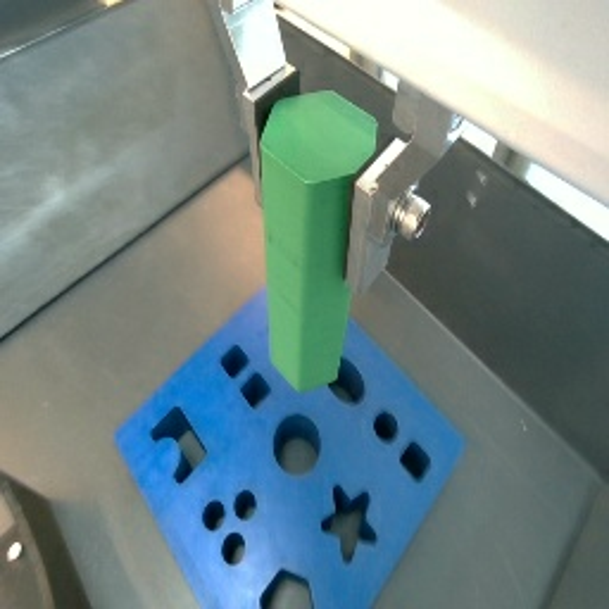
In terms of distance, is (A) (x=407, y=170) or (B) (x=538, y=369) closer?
(A) (x=407, y=170)

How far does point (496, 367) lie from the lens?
1.349 feet

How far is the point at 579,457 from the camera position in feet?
1.228

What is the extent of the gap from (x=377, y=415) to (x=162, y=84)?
0.409 meters

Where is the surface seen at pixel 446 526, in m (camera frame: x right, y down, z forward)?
(0.140, 0.158, 0.349)

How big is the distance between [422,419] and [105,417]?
327mm

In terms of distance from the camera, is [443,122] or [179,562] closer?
[443,122]

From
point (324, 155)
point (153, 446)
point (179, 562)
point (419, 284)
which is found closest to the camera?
point (324, 155)

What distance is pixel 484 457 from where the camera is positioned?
37.7 cm

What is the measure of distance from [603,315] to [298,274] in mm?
310

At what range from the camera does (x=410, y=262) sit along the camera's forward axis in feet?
1.469

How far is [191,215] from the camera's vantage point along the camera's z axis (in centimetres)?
53.0

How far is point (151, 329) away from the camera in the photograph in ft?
1.466

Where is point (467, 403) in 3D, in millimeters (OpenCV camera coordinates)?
(185, 81, 402)

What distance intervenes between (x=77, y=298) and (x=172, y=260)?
12.1 centimetres

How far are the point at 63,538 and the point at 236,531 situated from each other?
177 mm

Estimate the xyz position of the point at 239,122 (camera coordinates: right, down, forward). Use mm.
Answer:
(-91, -211, 573)

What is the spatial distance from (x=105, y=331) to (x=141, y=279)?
0.218ft

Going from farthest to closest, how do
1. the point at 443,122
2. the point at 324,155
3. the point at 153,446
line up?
the point at 153,446, the point at 324,155, the point at 443,122

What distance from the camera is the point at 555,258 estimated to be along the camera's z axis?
31.7 cm

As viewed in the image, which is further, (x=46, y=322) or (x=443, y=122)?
(x=46, y=322)

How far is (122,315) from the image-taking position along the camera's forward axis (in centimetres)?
45.5

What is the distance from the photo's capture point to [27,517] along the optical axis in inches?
11.90
